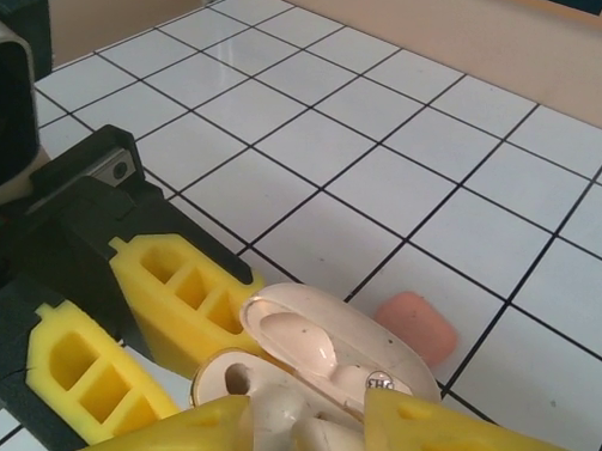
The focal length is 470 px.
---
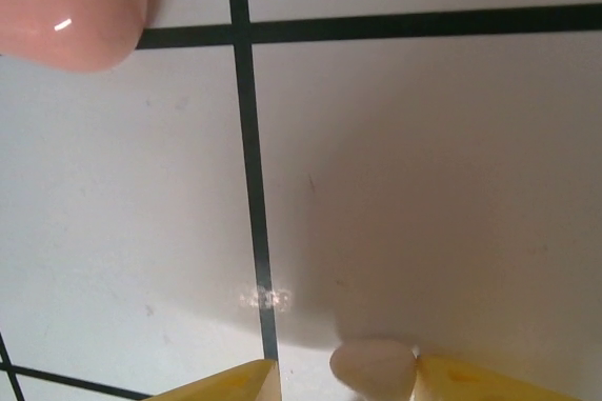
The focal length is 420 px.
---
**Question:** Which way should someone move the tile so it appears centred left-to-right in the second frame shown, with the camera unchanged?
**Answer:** right

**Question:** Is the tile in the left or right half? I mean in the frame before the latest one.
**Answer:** right

